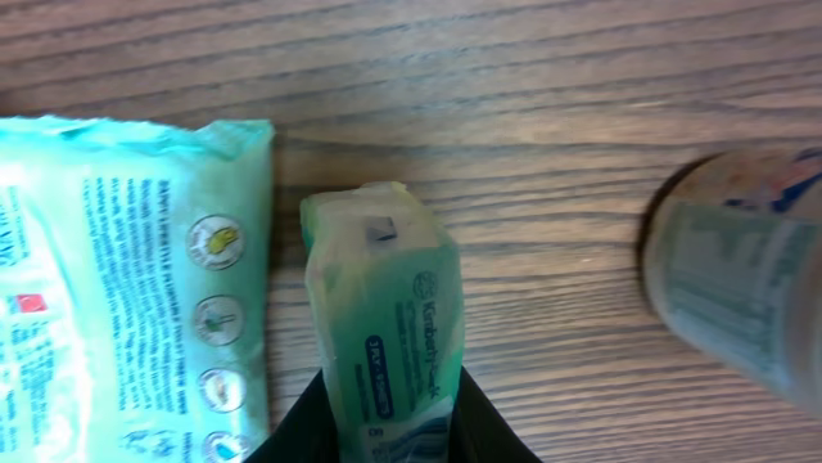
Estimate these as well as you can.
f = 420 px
(1) If x-coordinates increased from the right edge toward the left edge, would the teal wipes pack at (129, 283) have a higher x-coordinate than the small green tissue pack at (385, 309)?
Solution: yes
(2) From the camera's view, is it false that the teal wipes pack at (129, 283) is to the left of the gripper?
Solution: no
(3) Which side of the blurred labelled container at (745, 283) do I nudge, left or right, so it ends up closer to the middle of the image?
Solution: right
